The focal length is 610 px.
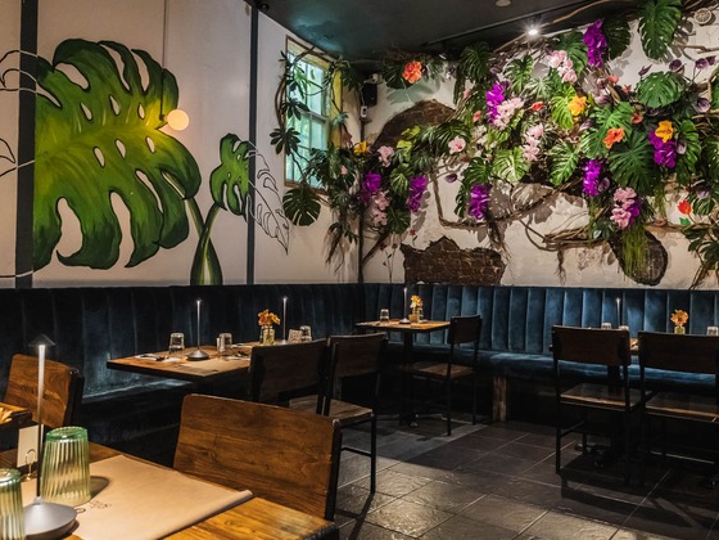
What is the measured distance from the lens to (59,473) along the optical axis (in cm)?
104

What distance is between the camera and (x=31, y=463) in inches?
47.3

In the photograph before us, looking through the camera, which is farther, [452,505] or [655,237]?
[655,237]

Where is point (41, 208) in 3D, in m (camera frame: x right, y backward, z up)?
(-1.87, -3.66, 0.36)

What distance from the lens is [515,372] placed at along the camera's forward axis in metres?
4.78

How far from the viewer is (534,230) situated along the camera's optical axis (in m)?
5.45

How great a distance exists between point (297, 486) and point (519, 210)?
4748mm

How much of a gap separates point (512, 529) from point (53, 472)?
2303mm

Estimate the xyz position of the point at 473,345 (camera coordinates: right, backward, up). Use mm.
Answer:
(1028, -5482, -679)

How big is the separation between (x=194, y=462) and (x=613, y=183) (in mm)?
4371

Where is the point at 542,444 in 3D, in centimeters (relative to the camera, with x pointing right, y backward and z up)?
(128, -423, -122)

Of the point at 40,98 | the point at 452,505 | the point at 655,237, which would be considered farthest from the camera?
the point at 655,237

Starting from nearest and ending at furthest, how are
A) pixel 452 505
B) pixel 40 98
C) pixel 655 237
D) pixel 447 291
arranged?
pixel 452 505 < pixel 40 98 < pixel 655 237 < pixel 447 291

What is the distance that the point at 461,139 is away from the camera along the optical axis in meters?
5.59

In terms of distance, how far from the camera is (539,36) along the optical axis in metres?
5.42

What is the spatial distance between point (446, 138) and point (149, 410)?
359cm

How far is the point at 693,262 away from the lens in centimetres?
467

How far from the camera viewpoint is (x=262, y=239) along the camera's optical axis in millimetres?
5319

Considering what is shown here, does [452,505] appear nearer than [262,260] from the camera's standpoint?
Yes

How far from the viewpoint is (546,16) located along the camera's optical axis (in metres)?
5.12

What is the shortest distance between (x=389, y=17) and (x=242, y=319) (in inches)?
112

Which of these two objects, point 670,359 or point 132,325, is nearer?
point 670,359

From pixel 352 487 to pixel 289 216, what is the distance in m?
2.91
